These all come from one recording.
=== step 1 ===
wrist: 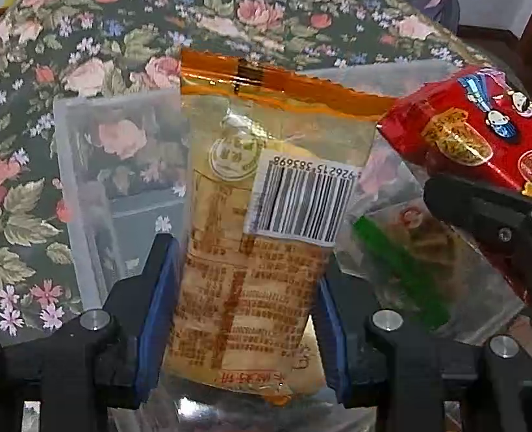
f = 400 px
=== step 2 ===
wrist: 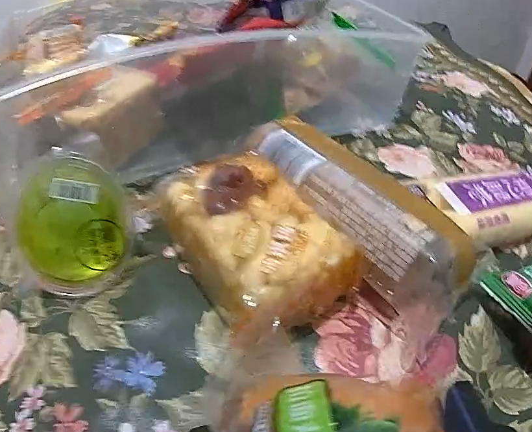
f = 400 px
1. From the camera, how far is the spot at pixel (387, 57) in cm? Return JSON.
{"result_cm": 21.3}
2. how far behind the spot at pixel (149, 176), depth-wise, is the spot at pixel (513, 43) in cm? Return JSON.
{"result_cm": 151.0}
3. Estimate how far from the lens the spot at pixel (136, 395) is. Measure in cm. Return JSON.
{"result_cm": 11.9}
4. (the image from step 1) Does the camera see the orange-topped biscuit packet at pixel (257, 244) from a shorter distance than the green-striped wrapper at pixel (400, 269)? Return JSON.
{"result": true}
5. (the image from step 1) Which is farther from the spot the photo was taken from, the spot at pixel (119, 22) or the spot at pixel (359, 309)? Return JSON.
{"result": "spot at pixel (119, 22)"}
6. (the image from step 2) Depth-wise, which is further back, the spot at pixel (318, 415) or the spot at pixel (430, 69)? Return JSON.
{"result": "spot at pixel (430, 69)"}
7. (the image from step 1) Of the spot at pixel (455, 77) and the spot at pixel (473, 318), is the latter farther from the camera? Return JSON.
{"result": true}
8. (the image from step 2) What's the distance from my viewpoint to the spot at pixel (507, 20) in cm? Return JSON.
{"result_cm": 160.0}
